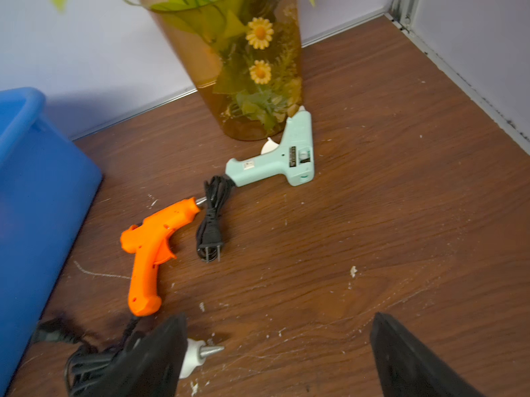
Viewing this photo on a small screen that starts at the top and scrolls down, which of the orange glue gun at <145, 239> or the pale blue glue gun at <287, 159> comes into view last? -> the orange glue gun
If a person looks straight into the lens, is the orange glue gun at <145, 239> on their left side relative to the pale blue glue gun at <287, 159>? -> no
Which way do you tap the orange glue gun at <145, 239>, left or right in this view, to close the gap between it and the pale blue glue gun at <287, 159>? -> right
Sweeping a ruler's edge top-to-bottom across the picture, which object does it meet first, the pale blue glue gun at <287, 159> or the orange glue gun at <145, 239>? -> the pale blue glue gun
